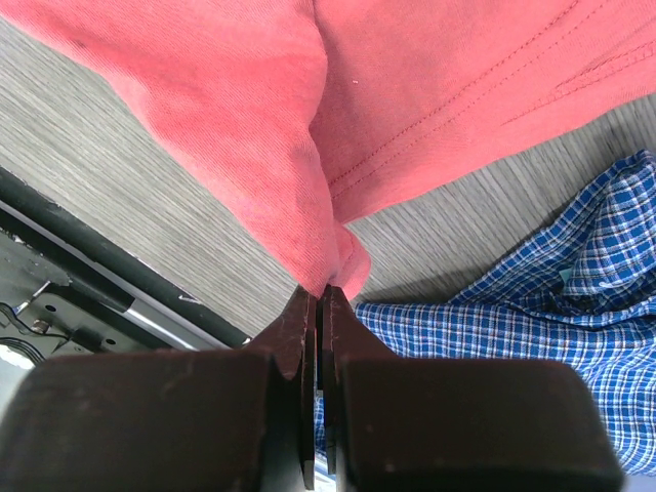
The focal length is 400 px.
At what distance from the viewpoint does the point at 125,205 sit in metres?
0.196

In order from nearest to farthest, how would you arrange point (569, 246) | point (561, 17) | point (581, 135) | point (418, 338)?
1. point (561, 17)
2. point (581, 135)
3. point (569, 246)
4. point (418, 338)

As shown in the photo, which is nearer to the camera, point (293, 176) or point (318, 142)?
point (293, 176)

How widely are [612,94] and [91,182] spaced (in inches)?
8.65

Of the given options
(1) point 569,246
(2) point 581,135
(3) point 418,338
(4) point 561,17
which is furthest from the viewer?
(3) point 418,338

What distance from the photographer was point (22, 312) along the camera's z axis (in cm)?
24.9

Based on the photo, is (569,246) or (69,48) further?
(569,246)

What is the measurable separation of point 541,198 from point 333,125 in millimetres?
97

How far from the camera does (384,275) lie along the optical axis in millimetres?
212

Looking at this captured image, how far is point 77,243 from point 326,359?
222mm

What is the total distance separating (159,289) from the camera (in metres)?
0.261

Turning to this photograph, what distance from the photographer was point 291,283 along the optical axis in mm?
223

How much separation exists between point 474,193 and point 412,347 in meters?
0.085

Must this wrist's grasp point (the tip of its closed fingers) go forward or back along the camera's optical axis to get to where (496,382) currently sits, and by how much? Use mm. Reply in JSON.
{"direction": "back", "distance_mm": 117}

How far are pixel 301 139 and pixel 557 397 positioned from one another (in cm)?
12.0

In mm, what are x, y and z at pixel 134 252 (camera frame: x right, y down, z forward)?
(-105, 4, 216)

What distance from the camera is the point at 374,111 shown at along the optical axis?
0.154 m

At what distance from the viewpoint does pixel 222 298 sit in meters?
0.236

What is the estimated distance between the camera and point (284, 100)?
13.7 cm

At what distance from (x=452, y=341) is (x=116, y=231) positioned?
0.589ft

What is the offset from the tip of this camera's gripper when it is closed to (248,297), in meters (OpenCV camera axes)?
(-0.044, 0.012, 0.084)

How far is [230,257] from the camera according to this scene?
0.701 ft

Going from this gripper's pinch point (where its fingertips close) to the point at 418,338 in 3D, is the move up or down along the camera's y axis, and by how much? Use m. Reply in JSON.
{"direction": "down", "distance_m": 0.029}

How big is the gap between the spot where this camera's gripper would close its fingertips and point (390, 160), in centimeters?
6.1

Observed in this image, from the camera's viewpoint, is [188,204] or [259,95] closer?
[259,95]

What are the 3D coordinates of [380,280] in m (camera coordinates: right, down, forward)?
(0.027, 0.019, 0.215)

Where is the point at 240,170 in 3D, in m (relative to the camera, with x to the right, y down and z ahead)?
(-0.031, -0.026, 0.139)
